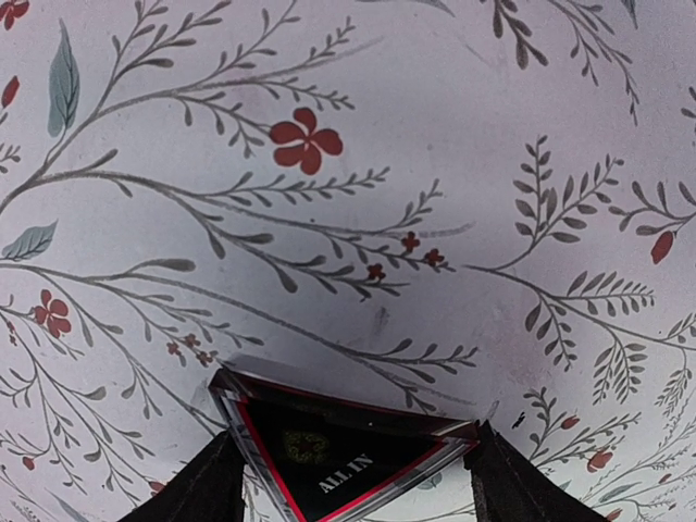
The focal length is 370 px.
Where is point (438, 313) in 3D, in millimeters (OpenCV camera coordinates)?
(21, 13, 84)

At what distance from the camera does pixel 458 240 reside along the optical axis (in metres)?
0.080

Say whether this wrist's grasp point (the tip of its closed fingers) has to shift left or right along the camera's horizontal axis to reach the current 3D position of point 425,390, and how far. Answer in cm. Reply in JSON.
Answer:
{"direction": "right", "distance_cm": 1.8}

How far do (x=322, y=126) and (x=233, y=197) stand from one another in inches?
0.95

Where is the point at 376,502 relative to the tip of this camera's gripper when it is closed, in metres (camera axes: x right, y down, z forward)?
(0.007, 0.019, -0.001)

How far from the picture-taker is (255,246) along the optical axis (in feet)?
0.260

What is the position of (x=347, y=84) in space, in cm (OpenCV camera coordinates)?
(0.0, -3.6, 7.1)

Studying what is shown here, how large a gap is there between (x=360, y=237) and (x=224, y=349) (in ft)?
0.141

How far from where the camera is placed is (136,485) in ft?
0.328

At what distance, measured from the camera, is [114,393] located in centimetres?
9.0

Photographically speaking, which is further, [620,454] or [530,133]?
[620,454]

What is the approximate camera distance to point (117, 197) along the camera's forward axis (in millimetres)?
76

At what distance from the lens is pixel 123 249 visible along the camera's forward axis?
7.9cm

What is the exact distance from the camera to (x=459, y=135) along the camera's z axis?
0.242 ft

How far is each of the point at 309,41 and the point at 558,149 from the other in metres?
0.061

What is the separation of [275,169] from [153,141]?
0.097 ft

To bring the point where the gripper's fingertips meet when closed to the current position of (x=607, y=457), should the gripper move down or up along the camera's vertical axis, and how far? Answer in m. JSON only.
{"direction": "down", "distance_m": 0.021}

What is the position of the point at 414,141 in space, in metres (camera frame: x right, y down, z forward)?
(0.014, -0.024, 0.074)

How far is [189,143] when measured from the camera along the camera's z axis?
7.3cm

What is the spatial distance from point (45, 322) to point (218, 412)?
60 millimetres

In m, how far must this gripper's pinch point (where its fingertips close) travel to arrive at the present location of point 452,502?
0.044

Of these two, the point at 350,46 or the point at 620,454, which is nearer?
the point at 350,46

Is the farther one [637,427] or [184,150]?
[637,427]

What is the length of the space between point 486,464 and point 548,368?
0.103 feet

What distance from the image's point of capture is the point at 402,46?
69 millimetres
